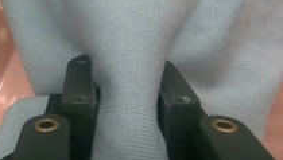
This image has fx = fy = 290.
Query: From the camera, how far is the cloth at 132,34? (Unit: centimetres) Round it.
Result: 8 cm
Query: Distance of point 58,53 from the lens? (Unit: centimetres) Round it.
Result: 11 cm
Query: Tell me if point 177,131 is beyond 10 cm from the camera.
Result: no
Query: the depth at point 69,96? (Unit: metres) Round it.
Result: 0.07 m
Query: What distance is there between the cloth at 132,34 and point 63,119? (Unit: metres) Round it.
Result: 0.03 m
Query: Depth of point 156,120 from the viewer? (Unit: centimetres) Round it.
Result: 8 cm
